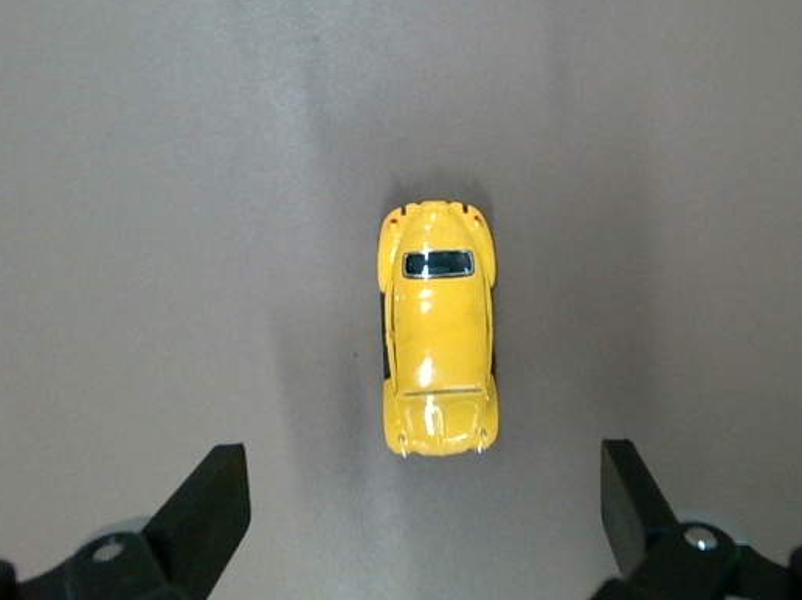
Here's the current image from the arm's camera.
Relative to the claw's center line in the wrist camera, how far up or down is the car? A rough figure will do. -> up by 9 millimeters
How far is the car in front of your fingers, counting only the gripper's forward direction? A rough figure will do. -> 58 millimeters
